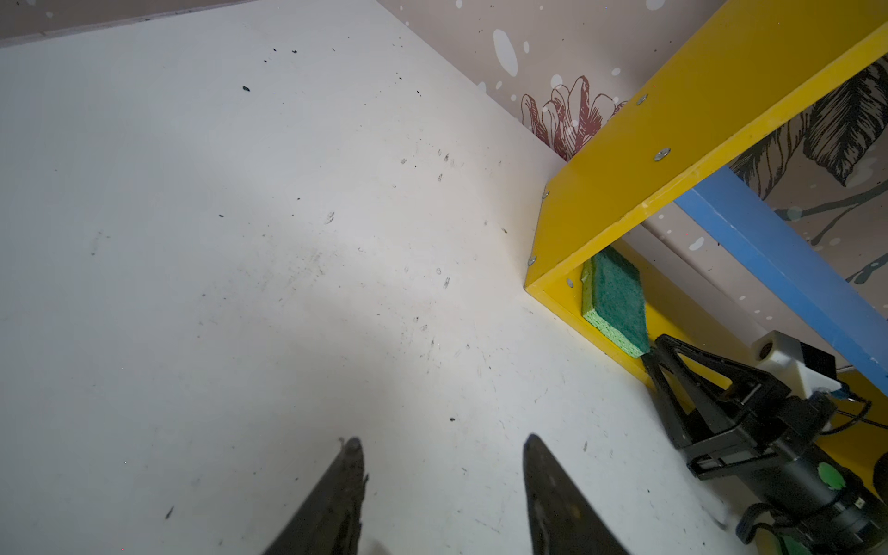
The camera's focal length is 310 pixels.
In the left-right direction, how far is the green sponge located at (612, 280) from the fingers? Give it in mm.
177 mm to the right
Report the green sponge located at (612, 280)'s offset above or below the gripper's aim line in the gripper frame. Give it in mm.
66 mm down
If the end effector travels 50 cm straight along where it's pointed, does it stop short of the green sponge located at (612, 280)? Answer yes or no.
no
